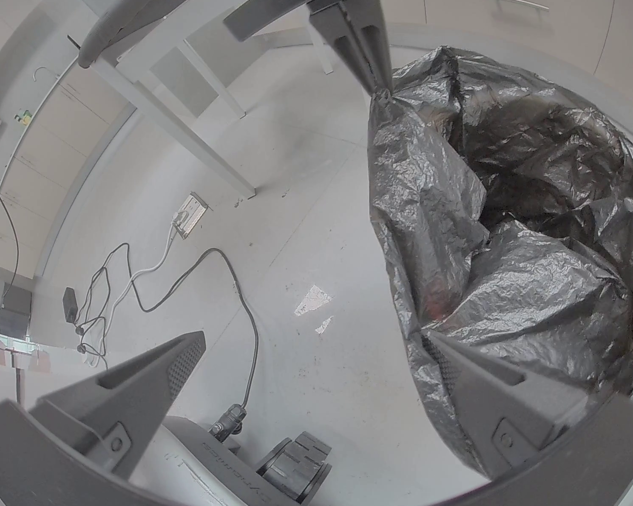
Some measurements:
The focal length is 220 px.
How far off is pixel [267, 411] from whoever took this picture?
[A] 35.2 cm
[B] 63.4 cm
[A]
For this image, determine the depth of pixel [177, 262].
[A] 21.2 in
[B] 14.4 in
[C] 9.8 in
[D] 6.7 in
[A]
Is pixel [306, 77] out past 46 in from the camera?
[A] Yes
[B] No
[B]
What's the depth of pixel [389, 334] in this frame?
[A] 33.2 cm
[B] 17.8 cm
[A]
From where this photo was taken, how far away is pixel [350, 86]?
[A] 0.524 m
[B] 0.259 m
[A]
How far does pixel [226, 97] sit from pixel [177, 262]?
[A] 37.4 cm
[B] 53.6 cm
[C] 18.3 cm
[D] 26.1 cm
[B]
